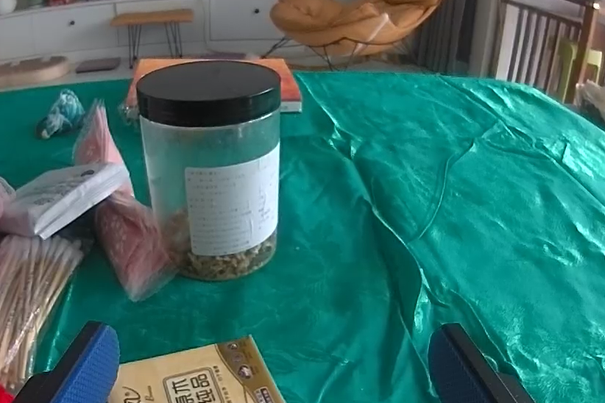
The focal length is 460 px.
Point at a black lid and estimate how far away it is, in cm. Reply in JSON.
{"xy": [199, 91], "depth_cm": 22.7}
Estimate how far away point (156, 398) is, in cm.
17.2
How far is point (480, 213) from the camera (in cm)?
34.3
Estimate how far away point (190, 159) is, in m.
0.23
